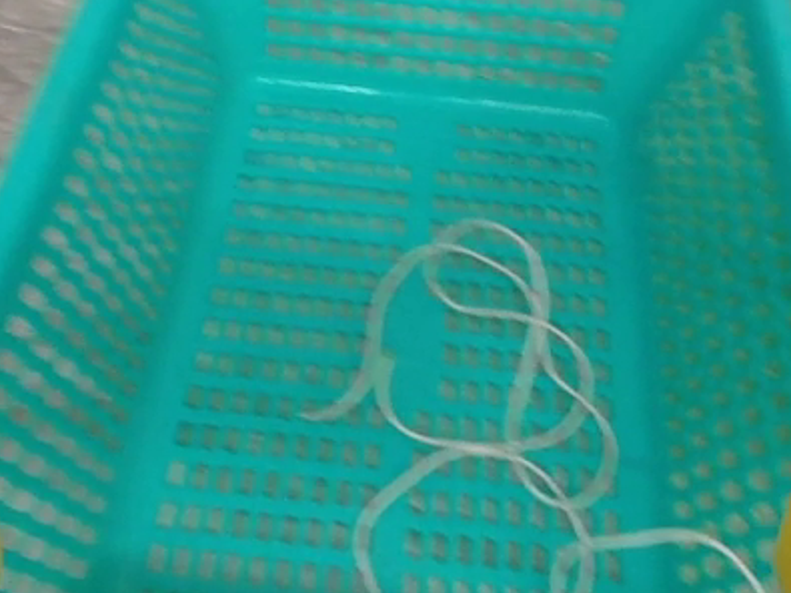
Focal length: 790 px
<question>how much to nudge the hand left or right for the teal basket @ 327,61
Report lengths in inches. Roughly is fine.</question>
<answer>1 inch left</answer>
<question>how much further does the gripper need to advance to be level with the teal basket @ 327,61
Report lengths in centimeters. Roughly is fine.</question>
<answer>About 32 centimeters</answer>
